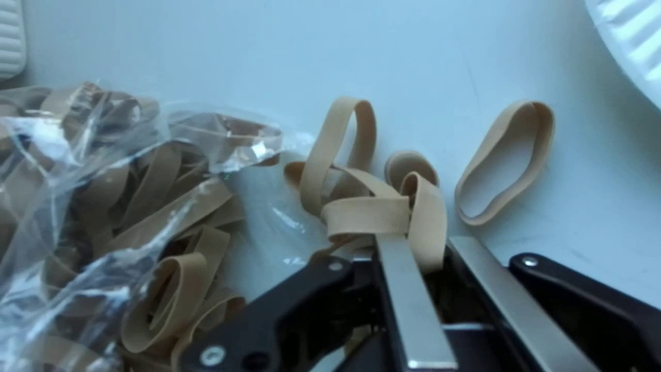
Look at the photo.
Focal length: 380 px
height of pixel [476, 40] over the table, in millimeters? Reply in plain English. Measured up from the table, pixel [476, 40] is at 0 mm.
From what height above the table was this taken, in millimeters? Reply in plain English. The camera is 169 mm above the table.
